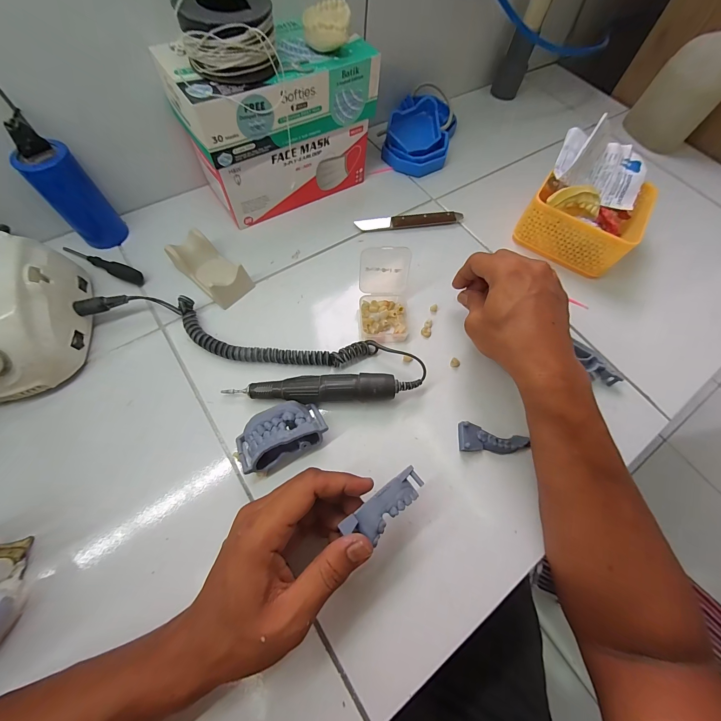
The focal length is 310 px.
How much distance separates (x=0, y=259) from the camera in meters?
0.269

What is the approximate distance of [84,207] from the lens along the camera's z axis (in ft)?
1.145

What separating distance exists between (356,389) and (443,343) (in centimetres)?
12.5

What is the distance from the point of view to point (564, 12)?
57.2 centimetres

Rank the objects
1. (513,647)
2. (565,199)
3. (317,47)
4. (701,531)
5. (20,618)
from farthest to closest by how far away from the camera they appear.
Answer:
(701,531) → (513,647) → (565,199) → (317,47) → (20,618)

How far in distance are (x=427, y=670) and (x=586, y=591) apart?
0.457ft

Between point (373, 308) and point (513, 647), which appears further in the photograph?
point (513, 647)

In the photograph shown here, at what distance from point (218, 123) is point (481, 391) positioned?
37.5 centimetres

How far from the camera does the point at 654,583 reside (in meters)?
0.227

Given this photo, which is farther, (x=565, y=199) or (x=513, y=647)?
(x=513, y=647)

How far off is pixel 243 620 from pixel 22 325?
300mm

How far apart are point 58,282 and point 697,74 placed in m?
0.872

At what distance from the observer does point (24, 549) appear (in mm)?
241

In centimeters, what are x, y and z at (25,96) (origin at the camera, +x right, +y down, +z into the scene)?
(-31.3, -24.6, 28.8)

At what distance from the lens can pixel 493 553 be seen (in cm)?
27.2

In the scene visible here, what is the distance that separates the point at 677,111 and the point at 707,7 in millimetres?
142

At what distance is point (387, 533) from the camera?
278mm

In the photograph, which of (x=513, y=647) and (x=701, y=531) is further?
(x=701, y=531)

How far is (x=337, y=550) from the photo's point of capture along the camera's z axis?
20.8 centimetres

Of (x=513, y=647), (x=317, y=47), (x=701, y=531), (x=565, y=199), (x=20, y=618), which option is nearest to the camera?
(x=20, y=618)

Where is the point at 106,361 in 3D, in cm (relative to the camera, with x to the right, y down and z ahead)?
(-27.0, 0.1, 32.8)

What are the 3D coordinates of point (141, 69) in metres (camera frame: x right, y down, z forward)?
(-0.261, -0.348, 0.368)

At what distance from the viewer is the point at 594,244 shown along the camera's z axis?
0.376m
